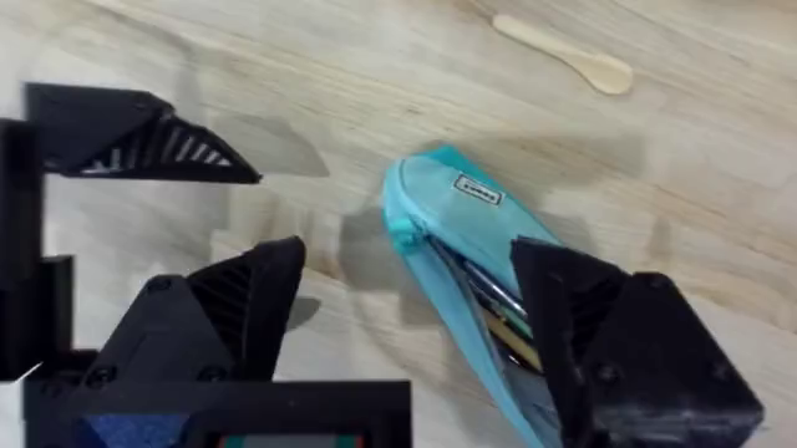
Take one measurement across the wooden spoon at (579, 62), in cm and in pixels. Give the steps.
Actual span ≈ 10.9 cm
Endpoints: (492, 26), (631, 84)
Span in the image = √((631 − 492)² + (84 − 26)²) = 151 px
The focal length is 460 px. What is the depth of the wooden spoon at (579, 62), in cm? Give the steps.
Depth = focal length × actual span ÷ span in the image = 460 × 10.9 ÷ 151 = 33.2 cm
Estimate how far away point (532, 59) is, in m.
0.34
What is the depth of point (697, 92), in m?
0.33
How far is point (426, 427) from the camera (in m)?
0.36
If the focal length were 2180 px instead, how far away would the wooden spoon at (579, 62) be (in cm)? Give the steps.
Depth = focal length × actual span ÷ span in the image = 2180 × 10.9 ÷ 151 = 157.4 cm
